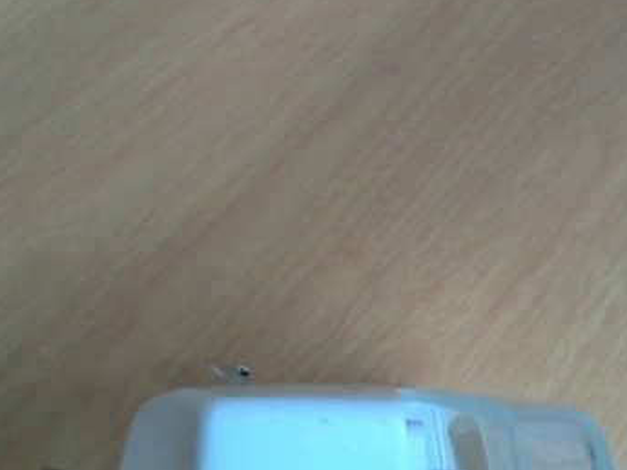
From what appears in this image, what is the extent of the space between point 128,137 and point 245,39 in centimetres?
7.1

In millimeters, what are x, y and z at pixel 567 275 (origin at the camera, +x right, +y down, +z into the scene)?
(110, 18, 301)

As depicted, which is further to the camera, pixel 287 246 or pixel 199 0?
pixel 199 0

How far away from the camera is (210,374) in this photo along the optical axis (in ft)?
0.913

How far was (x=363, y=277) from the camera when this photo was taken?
0.295m

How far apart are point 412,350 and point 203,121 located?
13.4 centimetres

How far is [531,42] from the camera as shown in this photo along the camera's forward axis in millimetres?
342

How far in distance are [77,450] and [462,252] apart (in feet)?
0.559

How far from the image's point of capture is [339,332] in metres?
0.287

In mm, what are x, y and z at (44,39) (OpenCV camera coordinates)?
(-118, -86, 327)

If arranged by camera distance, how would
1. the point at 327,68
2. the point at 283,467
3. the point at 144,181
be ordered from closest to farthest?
1. the point at 283,467
2. the point at 144,181
3. the point at 327,68

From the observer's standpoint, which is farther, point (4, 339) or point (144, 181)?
point (144, 181)

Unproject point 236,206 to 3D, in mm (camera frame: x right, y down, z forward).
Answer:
(-32, -12, 303)

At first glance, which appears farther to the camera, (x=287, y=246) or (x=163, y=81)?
(x=163, y=81)

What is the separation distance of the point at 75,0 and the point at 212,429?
0.986 ft

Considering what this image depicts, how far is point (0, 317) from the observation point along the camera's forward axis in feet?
0.924

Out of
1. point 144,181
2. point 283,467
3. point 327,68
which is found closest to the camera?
point 283,467

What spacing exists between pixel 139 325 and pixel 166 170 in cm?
6.7

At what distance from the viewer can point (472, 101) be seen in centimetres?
32.9

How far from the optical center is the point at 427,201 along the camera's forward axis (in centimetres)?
30.9

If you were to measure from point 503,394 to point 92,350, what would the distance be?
0.534ft

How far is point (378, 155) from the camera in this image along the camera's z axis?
316 mm

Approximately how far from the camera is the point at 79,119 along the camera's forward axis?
1.029ft
